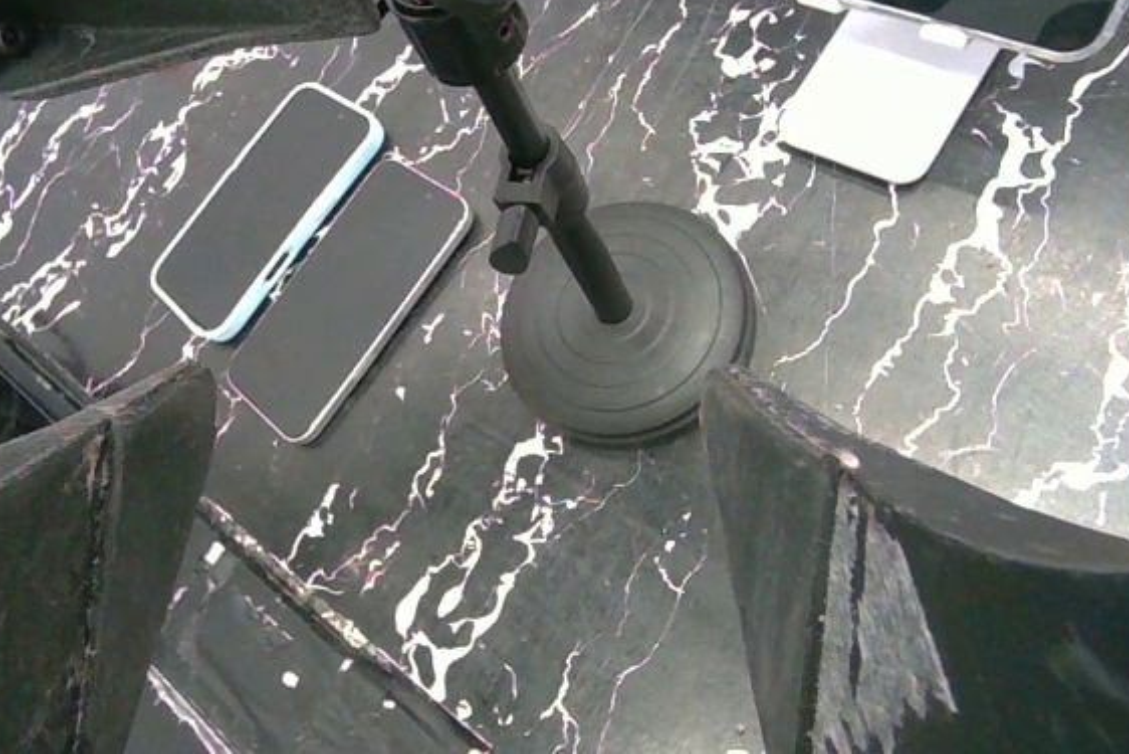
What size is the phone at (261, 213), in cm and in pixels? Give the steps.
Real size ≈ 15.3 cm
Edges: (181, 319), (349, 100)
Apparent size = sqrt((349 - 181)^2 + (319 - 100)^2) = 276 px
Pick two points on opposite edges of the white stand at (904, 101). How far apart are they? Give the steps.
Real size ≈ 6.6 cm
Edges: (822, 54), (951, 129)
Apparent size = sqrt((951 - 822)^2 + (129 - 54)^2) = 149 px
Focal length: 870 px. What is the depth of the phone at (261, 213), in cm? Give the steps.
Depth = focal length * real size / apparent size = 870 * 15.3 / 276 = 48.2 cm
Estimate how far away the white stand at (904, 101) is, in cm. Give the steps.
Depth = focal length * real size / apparent size = 870 * 6.6 / 149 = 38.5 cm
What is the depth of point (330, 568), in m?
0.397
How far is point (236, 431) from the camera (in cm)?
44.7
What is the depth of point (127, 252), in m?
0.532
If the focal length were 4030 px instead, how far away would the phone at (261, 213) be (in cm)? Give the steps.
Depth = focal length * real size / apparent size = 4030 * 15.3 / 276 = 223.4 cm
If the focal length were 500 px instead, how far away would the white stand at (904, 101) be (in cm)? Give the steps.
Depth = focal length * real size / apparent size = 500 * 6.6 / 149 = 22.1 cm
